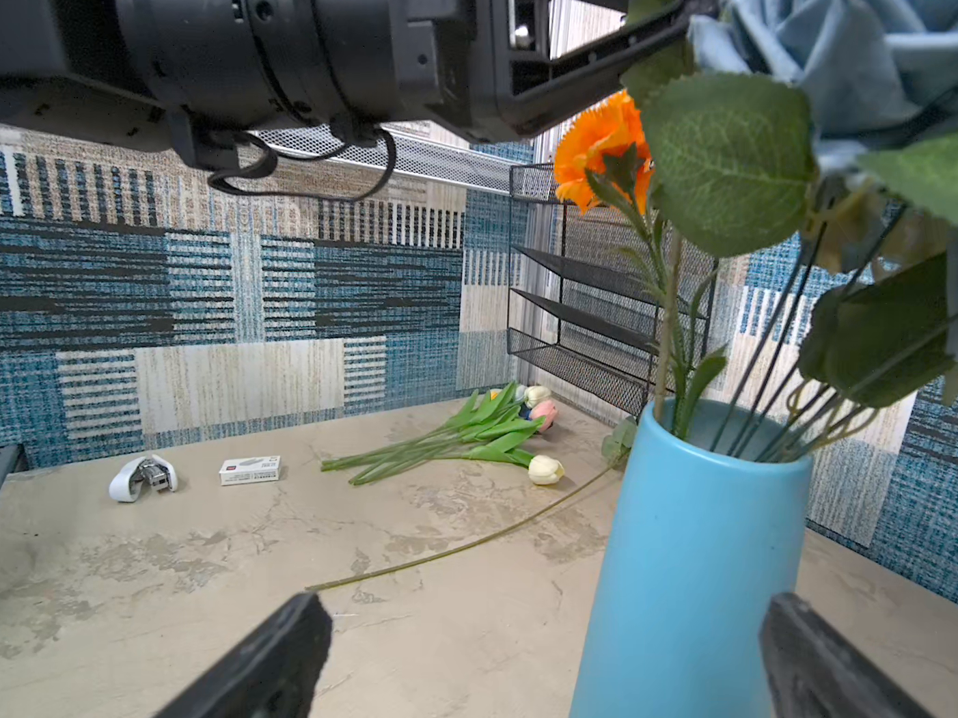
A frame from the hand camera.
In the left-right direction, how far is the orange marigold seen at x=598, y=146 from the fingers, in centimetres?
Seen from the wrist camera, the orange marigold seen at x=598, y=146 is offset from the fingertips by 3.1 cm right.

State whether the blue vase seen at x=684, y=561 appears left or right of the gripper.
To center on the blue vase seen at x=684, y=561, the arm must translate right.

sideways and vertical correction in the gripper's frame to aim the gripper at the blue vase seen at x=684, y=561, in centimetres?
The sideways and vertical offset from the gripper's axis to the blue vase seen at x=684, y=561 is 5.7 cm right and 6.0 cm down.

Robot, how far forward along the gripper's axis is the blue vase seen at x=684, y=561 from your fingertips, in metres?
Depth-wise, along the approach, the blue vase seen at x=684, y=561 lies in front of the fingers by 0.068 m.

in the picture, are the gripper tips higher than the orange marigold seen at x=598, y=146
No.

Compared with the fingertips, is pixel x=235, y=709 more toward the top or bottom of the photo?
Pixel x=235, y=709 is closer to the bottom edge than the fingertips.

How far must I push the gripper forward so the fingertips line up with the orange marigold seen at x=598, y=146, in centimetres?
The orange marigold seen at x=598, y=146 lies ahead of the gripper tips, along the gripper axis, by 19.7 cm.

